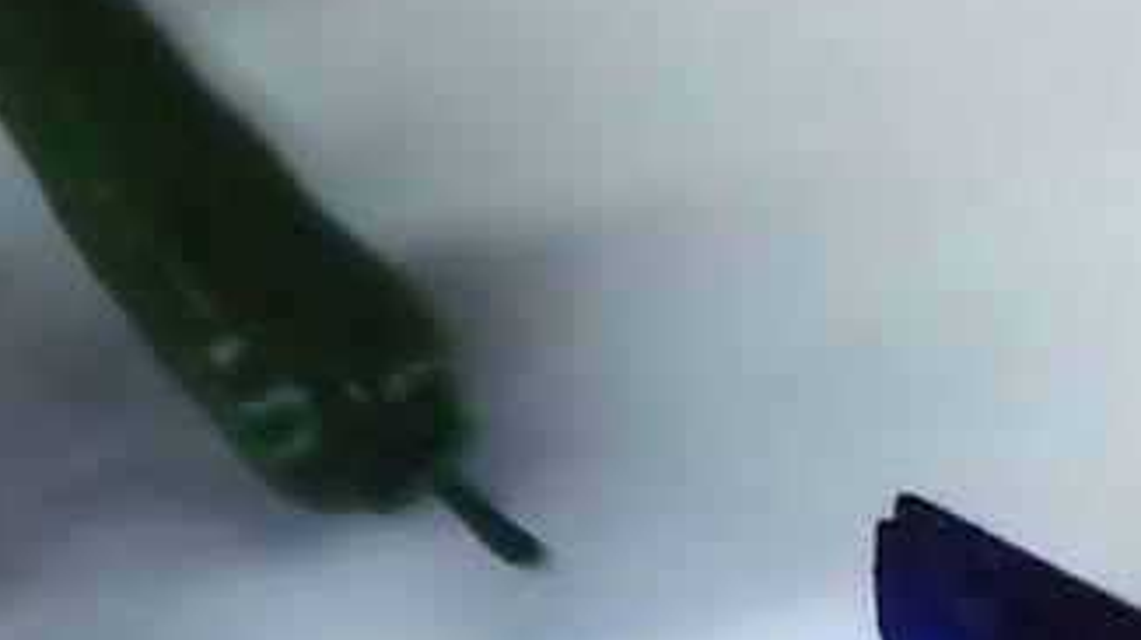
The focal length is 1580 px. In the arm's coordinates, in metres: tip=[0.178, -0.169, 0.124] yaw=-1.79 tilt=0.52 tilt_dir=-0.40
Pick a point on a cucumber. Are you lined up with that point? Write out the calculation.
Cucumber: at (131, 113)
Going straight down, the gripper lands at: (289, 528)
Gap right in the picture ≈ -0.021 m
Gap up in the picture ≈ 0.053 m
Picture right, in the arm's axes = (cos(yaw), sin(yaw)) = (cos(-1.79), sin(-1.79)) = (-0.217, -0.976)
Picture up, in the arm's axes = (-sin(yaw), cos(yaw)) = (0.976, -0.217)
Move = gap right × picture right + gap up × picture up = -0.021 × (-0.217, -0.976) + 0.053 × (0.976, -0.217) = (0.056, 0.009) m
New position = tip + move = (0.178, -0.169) + (0.056, 0.009) = (0.234, -0.160) m
Length of the move = √(0.056² + 0.009²) = 0.057 m
Lined up (within 0.02 m)? 0.057 ≥ 0.02, so no
